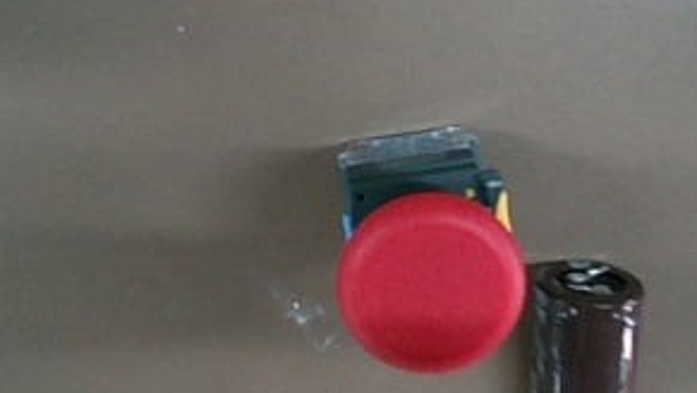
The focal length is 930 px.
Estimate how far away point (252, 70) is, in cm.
25.2
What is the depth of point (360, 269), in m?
0.183
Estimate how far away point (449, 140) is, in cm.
24.6
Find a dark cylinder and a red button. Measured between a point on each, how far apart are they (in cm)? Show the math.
Dark cylinder: at (588, 305), depth ≈ 24.3 cm
Red button: at (434, 271), depth ≈ 18.3 cm
Difference in the image plane ≈ 4.8 cm
Depth difference = 24.3 − 18.3 = 6.0 cm
Distance = √(difference in the image plane² + depth difference²) = √(4.8² + 6.0²) = 7.7 cm
